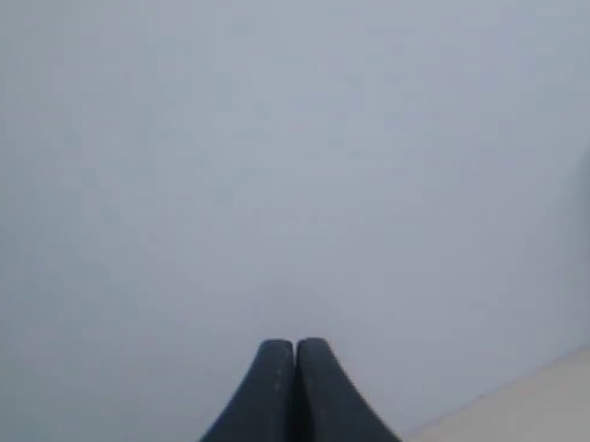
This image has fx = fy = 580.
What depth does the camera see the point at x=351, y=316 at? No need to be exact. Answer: I'd estimate 67 centimeters.
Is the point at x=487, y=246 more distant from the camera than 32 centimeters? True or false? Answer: True.
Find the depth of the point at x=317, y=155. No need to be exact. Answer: Around 63 centimeters.
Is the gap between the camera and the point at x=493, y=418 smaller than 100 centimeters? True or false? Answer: True.
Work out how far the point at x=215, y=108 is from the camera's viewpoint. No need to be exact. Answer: It's about 63 centimeters away.
